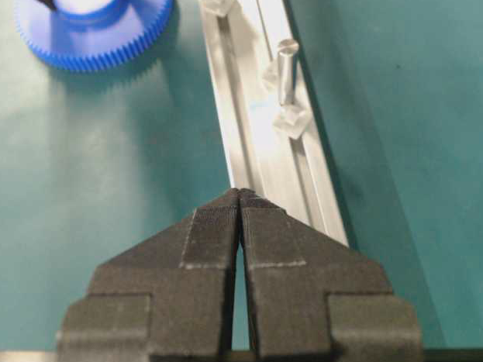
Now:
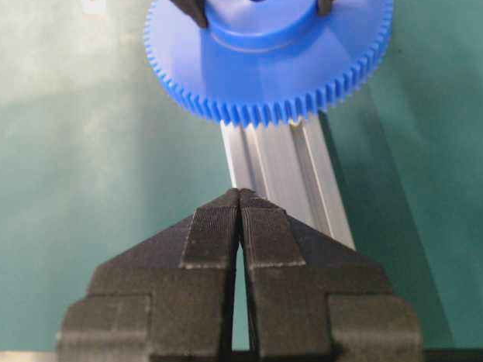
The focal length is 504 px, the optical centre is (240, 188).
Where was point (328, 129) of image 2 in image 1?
[325, 140]
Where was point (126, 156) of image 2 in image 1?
[128, 167]
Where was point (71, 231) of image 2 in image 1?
[74, 240]
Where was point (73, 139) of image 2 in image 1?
[75, 150]
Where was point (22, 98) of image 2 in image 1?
[24, 109]
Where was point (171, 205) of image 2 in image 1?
[172, 215]
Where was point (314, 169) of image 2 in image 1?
[312, 179]
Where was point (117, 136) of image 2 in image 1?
[118, 147]
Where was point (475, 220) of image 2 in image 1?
[469, 228]
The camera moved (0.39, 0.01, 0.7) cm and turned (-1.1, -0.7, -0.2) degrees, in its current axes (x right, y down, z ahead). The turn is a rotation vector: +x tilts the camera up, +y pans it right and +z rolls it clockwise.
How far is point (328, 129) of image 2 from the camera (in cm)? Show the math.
In image 1: (325, 140)
Lens distortion: small
Without the rotation = (325, 140) rotated by (1.1, 0.7, 0.2) degrees = (332, 130)
Disparity in x = 332 - 328 = 4 px, too small to triangulate
Depth: about 32.5 cm
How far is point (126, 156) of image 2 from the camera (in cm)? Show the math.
In image 1: (128, 167)
Lens distortion: small
Without the rotation = (128, 167) rotated by (1.1, 0.7, 0.2) degrees = (134, 157)
Disparity in x = 134 - 126 = 8 px, too small to triangulate
Depth: about 33.2 cm
